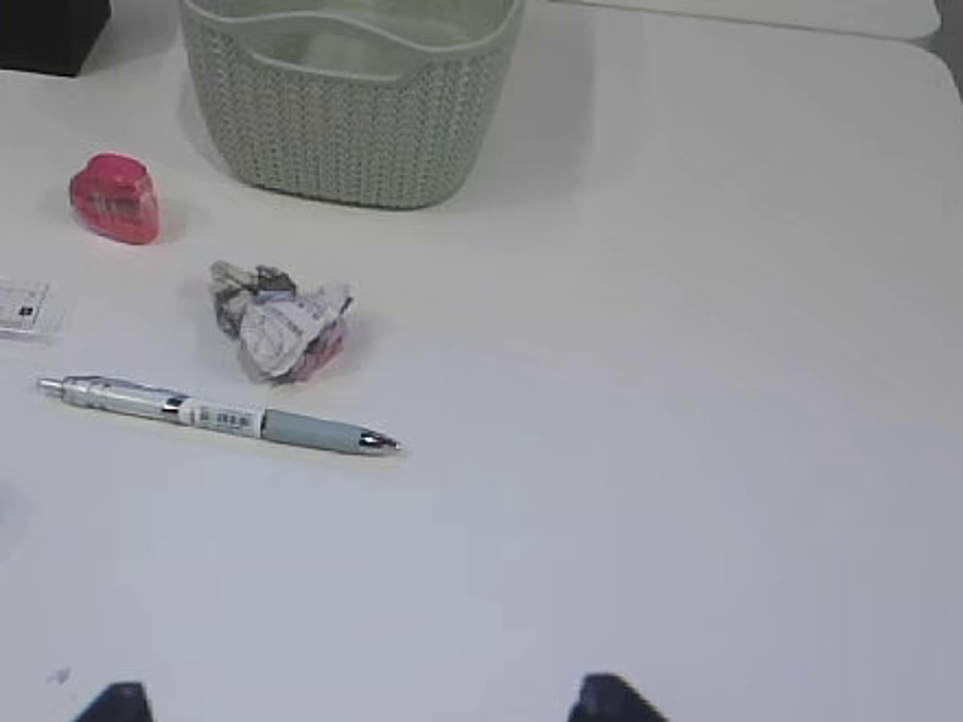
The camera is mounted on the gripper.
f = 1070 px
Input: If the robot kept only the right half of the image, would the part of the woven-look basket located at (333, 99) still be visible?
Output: no
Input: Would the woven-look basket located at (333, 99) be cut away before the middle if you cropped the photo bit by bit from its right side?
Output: no
